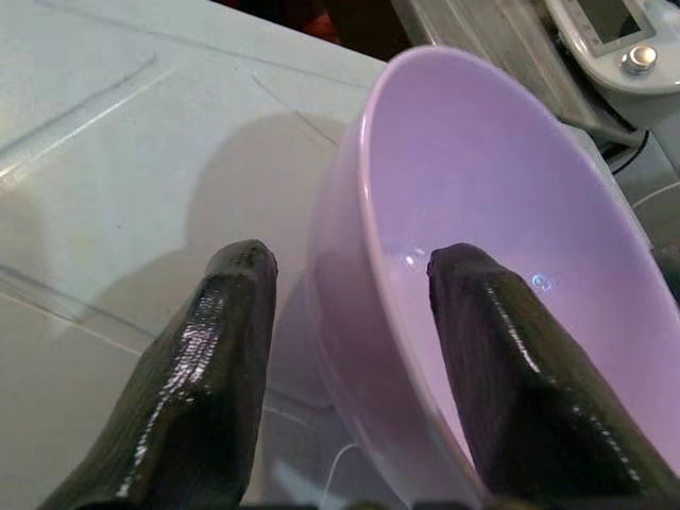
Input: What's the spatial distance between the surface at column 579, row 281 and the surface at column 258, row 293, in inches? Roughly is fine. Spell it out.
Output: Six inches
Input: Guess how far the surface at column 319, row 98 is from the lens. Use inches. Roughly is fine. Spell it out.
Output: Eight inches
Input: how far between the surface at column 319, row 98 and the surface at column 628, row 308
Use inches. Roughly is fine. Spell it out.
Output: Six inches
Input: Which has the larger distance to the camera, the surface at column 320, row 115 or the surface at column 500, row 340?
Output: The surface at column 320, row 115
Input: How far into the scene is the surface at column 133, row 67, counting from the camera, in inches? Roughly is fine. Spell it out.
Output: Five inches
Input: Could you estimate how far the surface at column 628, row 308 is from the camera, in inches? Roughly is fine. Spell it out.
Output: Seven inches
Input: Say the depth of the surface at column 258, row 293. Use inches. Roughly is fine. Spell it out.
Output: Three inches
